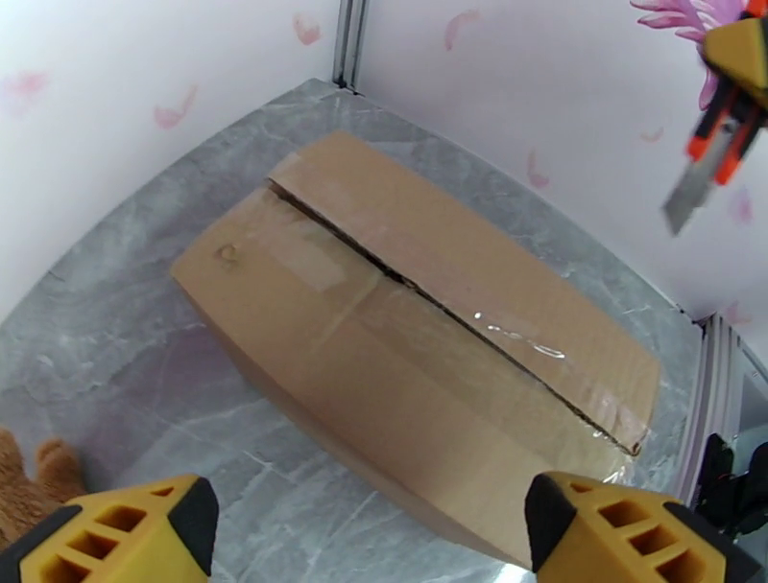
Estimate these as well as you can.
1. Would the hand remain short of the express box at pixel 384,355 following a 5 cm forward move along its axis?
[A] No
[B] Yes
B
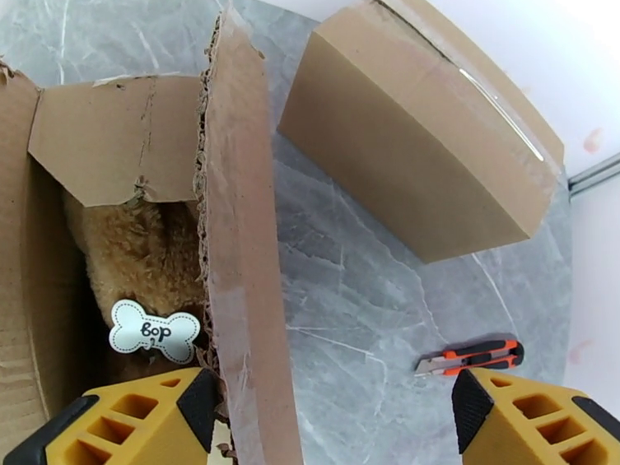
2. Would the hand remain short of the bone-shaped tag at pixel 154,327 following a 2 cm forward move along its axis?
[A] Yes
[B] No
A
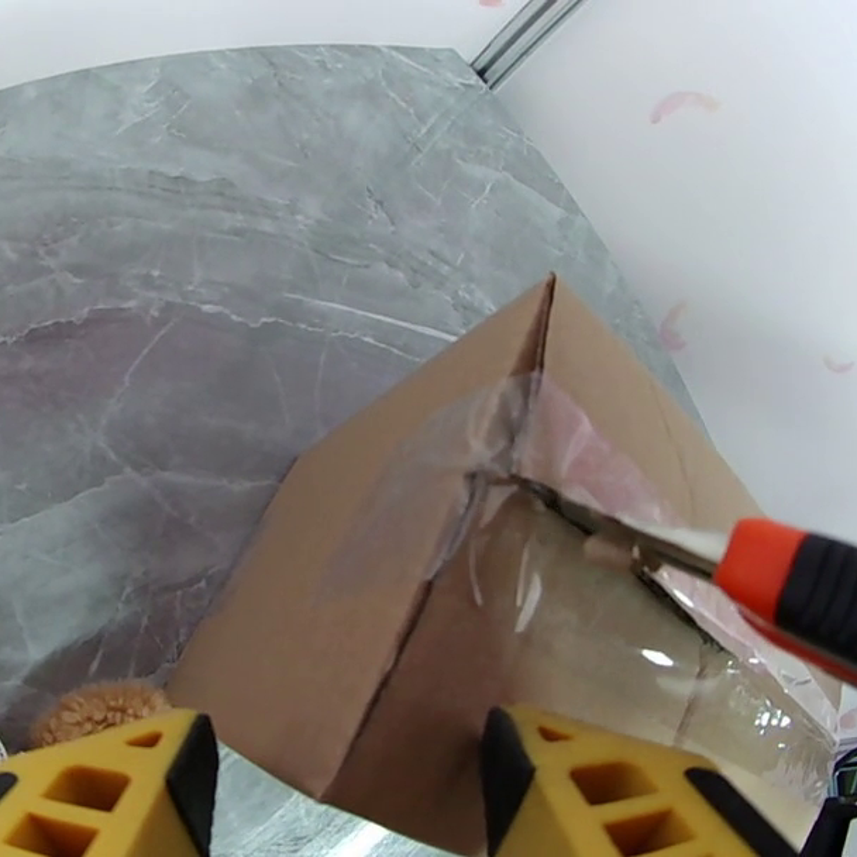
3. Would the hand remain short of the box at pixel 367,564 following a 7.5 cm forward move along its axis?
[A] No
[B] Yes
A
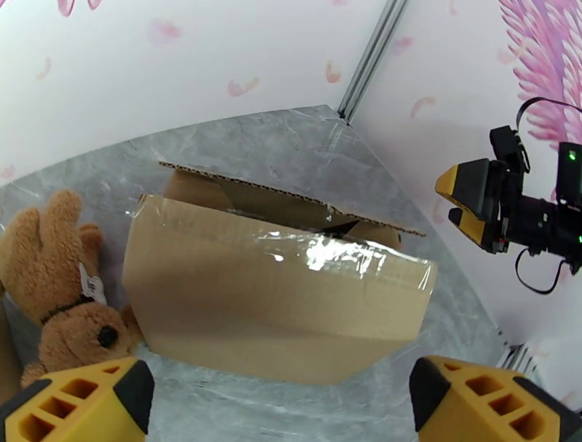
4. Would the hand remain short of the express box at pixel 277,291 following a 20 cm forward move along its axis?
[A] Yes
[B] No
B
